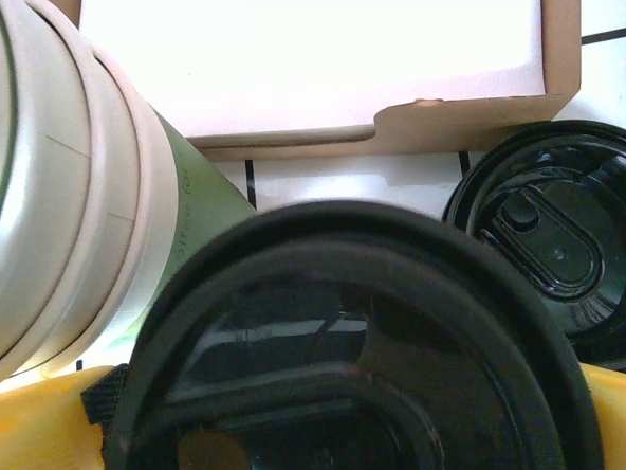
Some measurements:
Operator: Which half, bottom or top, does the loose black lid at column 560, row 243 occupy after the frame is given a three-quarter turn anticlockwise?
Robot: bottom
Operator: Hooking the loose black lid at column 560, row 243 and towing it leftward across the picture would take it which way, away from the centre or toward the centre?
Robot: toward the centre
